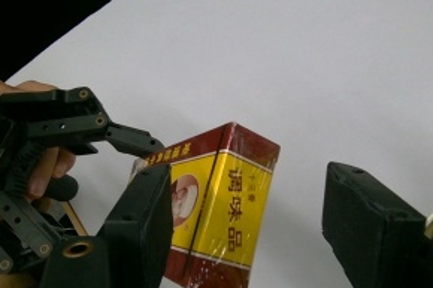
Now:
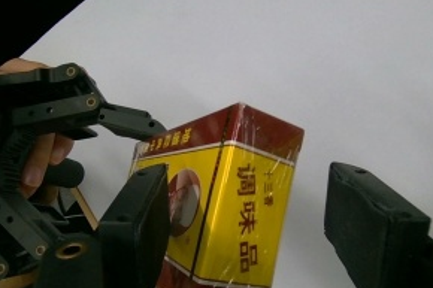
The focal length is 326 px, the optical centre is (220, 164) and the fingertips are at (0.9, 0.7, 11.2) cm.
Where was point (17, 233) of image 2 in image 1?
[23, 233]
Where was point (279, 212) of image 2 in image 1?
[260, 207]
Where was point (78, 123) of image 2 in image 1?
[85, 138]
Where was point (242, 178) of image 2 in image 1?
[232, 178]
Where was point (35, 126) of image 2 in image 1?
[46, 139]
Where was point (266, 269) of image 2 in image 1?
[248, 250]
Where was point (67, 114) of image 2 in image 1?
[78, 130]
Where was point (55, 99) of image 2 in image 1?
[67, 116]
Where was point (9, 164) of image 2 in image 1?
[19, 172]
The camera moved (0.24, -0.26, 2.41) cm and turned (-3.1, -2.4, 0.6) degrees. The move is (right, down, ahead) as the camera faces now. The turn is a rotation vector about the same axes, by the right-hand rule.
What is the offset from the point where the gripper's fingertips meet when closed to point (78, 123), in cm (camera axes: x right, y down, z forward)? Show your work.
Match in image 1: (85, 138)
Lens distortion: small
Without the rotation = (85, 138) rotated by (3.1, 2.4, -0.6) degrees = (100, 122)
Disparity in x = 100 − 78 = 22 px
Pixels from centre = 100 − 220 = -120 px
Depth = (focal length × move right − pixels from centre × move ahead) / disparity = (326 × 0.24 − (-120) × 2.41) / 22 = (78.24 − (-289.2)) / 22 = 367.44 / 22 = 16.7 cm
Right of the camera = (x − centre x) × depth / focal length = (78 − 220) × 16.7 / 326 = -7.3 cm
Down from the camera = (y − centre y) × depth / focal length = (123 − 164) × 16.7 / 326 = -2.1 cm
Offset = (right, down, depth) − fingertips = (-7.3, -2.1, 16.7) − (0.9, 0.7, 11.2) = (-8.2, -2.8, 5.5) cm
If I closed now, would that point be between the fingertips? no
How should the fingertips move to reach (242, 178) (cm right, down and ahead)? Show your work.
Match in image 1: (232, 178)
Lens distortion: too large to triangulate
Depth ≈ 10.5 cm
Right of the camera = (x − centre x) × depth / focal length = (242 − 220) × 10.5 / 326 = 0.7 cm
Down from the camera = (y − centre y) × depth / focal length = (178 − 164) × 10.5 / 326 = 0.5 cm
Offset = (right, down, depth) − fingertips = (0.7, 0.5, 10.5) − (0.9, 0.7, 11.2) = (-0.2, -0.2, -0.7) cm
If I closed now, would that point be between the fingertips? yes
